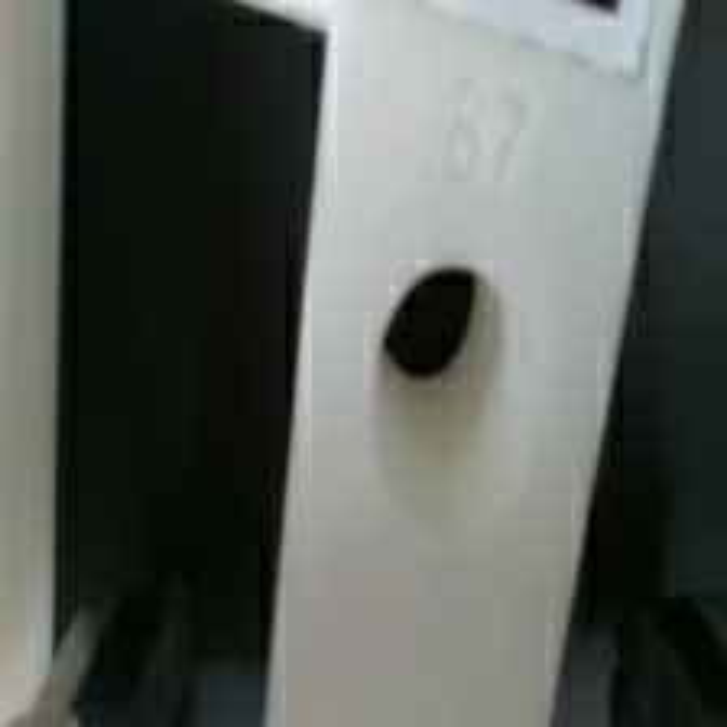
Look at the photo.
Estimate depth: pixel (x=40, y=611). 3.4 inches from the camera.
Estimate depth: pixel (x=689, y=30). 2.9 inches from the camera.
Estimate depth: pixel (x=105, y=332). 3.1 inches from the camera.
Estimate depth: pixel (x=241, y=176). 3.0 inches from the camera.
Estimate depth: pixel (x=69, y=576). 3.4 inches from the camera.
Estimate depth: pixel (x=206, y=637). 3.5 inches from the camera.
